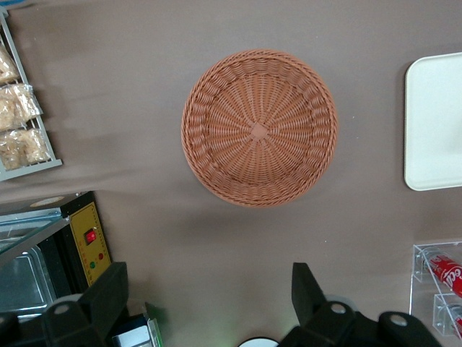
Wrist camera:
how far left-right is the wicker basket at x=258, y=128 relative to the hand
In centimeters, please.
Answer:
Estimate: 6.6 cm to the right.
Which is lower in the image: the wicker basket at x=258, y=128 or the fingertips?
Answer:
In the image, the fingertips appear lower than the wicker basket at x=258, y=128.
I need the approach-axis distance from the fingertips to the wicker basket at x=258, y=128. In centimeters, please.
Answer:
It's 41.7 cm.
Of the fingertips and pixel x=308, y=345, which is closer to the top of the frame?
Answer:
The fingertips are nearer the top of the frame than pixel x=308, y=345.
